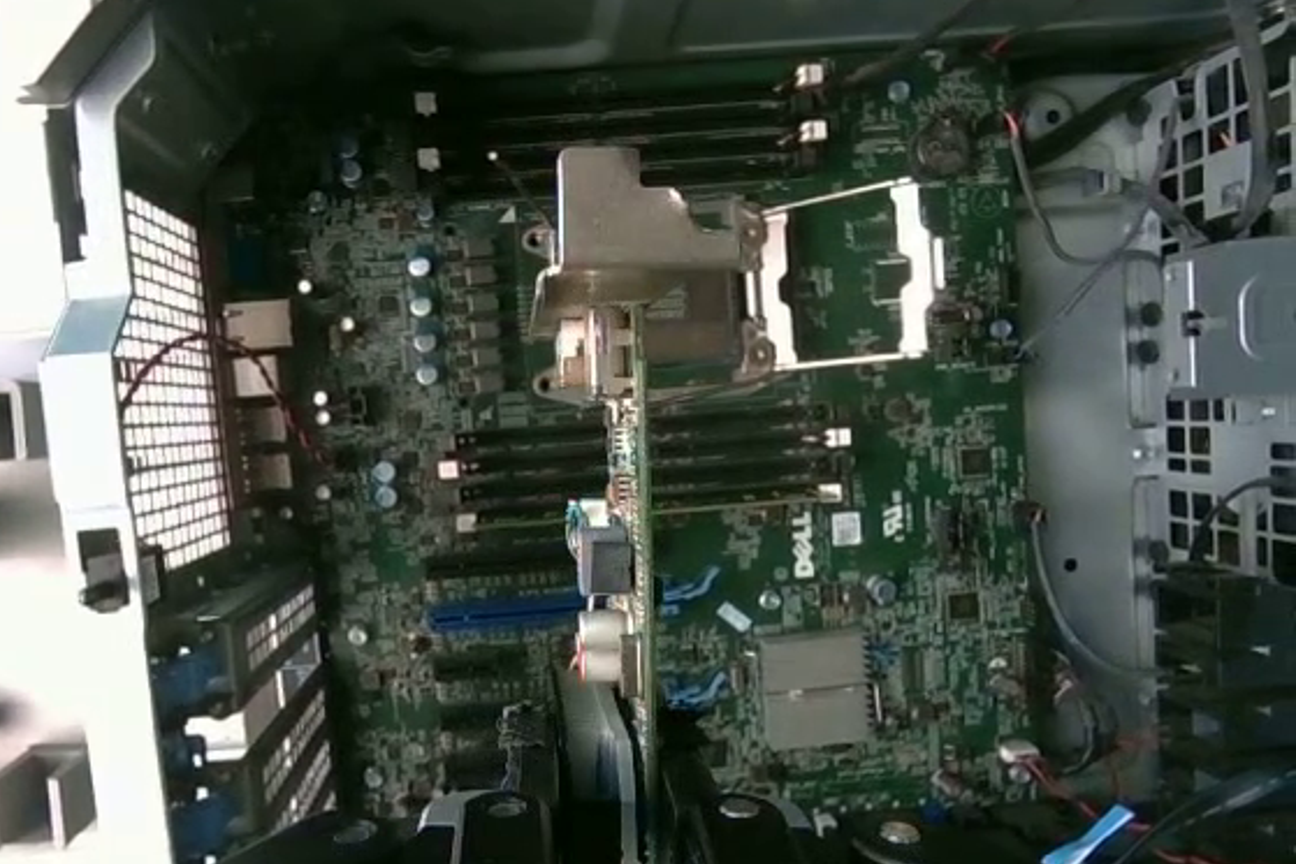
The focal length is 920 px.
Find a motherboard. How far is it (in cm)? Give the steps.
Location: (840, 547)
Opposite edges: (299, 463), (1022, 425)
Span in pixels = sqrt((1022 - 299)**2 + (463 - 425)**2) = 724 px
Real span ~ 28.7 cm
Depth = focal length * real span / span in pixels = 920 * 28.7 / 724 = 36.5 cm
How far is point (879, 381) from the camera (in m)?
0.361
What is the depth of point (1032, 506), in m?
0.352
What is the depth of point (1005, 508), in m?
0.366
